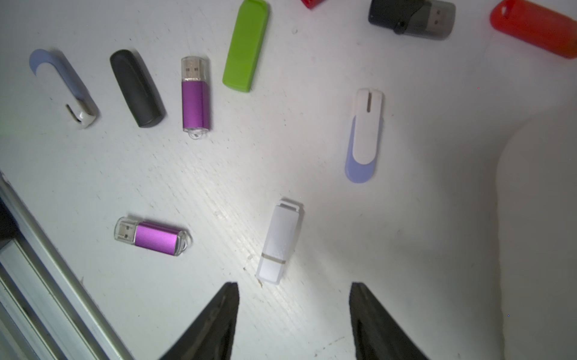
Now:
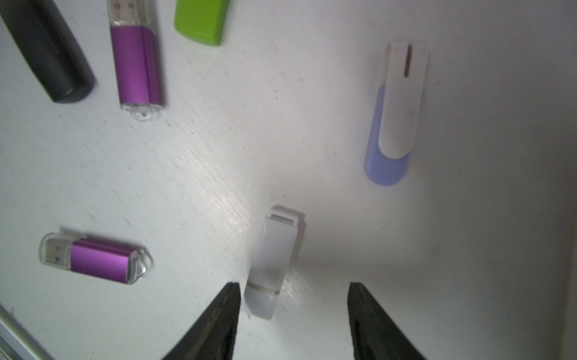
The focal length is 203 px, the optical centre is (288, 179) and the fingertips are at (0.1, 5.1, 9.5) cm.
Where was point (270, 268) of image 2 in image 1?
[279, 243]
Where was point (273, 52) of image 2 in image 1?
[283, 96]
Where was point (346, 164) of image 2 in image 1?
[332, 169]
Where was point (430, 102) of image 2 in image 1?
[386, 127]
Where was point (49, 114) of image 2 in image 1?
[132, 135]
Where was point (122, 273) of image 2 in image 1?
[171, 247]
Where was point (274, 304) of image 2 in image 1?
[281, 272]
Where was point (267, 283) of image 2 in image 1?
[277, 254]
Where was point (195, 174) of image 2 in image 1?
[227, 176]
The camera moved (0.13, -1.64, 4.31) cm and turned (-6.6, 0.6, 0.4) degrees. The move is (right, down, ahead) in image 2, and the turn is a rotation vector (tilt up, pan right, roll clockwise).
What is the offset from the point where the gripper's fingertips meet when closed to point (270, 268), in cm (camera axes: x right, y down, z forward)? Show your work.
Same point in image 1: (279, 243)
Lens distortion: small
Without the rotation = (279, 243) rotated by (6.6, -0.6, -0.4) degrees = (278, 218)
Disparity in y = 218 - 268 = -50 px
Pixels from centre = 218 - 179 = 39 px
Depth = (focal length * move down - pixels from centre * move ahead) / disparity = (203 * (-1.64) - 39 * 4.31) / (-50) = (-332.92 - 168.09) / (-50) = -501.01 / (-50) = 10.0 cm
Right of the camera ~ -0.9 cm
Down from the camera ~ 4.1 cm
Offset = (right, down, depth) - fingertips = (-0.9, 4.1, 10.0) - (0.1, 5.1, 9.5) = (-1.0, -1.0, 0.5) cm
Would the fingertips close on that exact spot? maybe
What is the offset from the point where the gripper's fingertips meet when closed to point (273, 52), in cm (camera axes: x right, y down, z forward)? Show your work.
Same point in image 1: (283, 96)
Lens distortion: small, but non-square pixels can throw off triangulation
Estimated depth ~ 9.1 cm
Right of the camera ~ -0.7 cm
Down from the camera ~ -5.3 cm
Offset = (right, down, depth) - fingertips = (-0.7, -5.3, 9.1) - (0.1, 5.1, 9.5) = (-0.8, -10.4, -0.4) cm
Would the fingertips close on that exact spot? no
